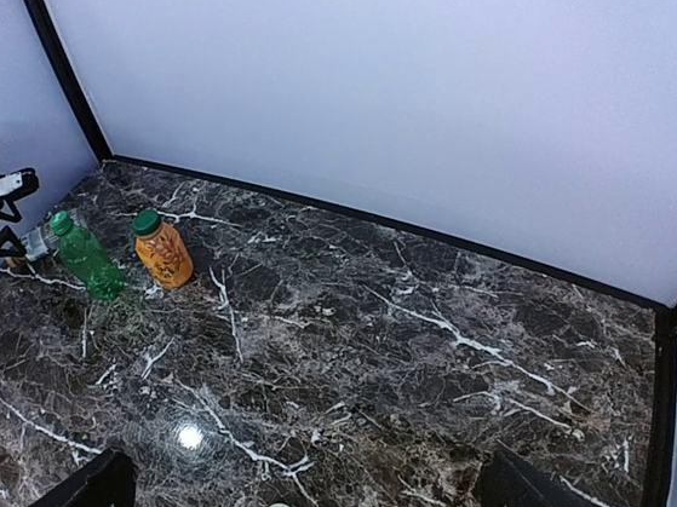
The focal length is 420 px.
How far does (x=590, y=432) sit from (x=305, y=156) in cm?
55.3

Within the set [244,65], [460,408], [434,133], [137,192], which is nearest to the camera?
[460,408]

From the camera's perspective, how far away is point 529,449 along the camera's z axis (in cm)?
39.0

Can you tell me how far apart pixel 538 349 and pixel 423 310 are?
0.518 ft

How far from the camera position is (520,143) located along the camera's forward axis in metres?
0.464

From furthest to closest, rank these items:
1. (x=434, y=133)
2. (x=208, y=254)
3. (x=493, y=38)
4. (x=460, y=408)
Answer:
1. (x=208, y=254)
2. (x=434, y=133)
3. (x=460, y=408)
4. (x=493, y=38)

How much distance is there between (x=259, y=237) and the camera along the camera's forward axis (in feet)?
2.047

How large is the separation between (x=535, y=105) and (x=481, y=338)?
285mm

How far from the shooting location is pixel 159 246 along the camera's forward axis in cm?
50.9

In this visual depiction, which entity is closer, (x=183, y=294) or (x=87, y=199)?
(x=183, y=294)

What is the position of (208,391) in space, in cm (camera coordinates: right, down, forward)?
(-15.4, 16.5, 46.2)

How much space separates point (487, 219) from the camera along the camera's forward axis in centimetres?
56.9

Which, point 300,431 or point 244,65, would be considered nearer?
point 300,431

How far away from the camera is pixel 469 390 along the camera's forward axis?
0.445m

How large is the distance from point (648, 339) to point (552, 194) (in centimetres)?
24.7

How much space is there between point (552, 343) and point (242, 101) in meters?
0.560

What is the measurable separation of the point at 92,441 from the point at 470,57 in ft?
2.106

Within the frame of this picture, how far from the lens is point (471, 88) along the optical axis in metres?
0.444

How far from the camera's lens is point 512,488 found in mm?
79

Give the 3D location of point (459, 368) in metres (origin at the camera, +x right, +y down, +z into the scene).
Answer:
(0.144, 0.134, 0.464)

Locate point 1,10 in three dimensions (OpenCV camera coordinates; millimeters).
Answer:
(-634, -483, 515)

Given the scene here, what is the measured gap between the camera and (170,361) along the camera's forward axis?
1.610ft
